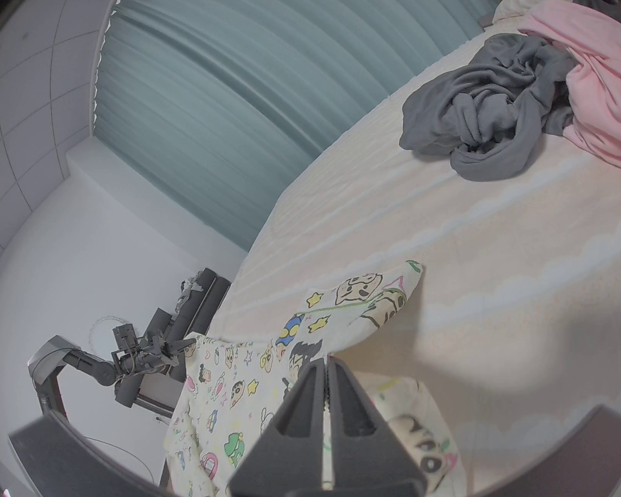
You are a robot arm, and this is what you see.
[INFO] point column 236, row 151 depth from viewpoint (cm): 152.6
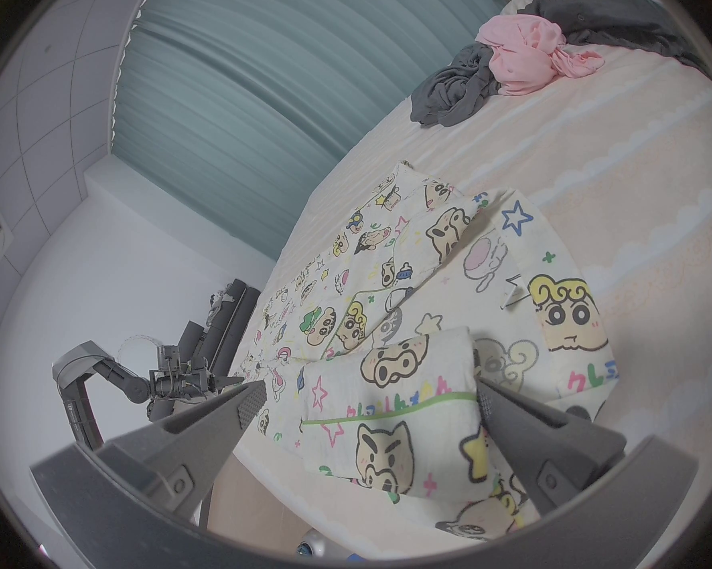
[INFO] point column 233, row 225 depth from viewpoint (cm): 212.6
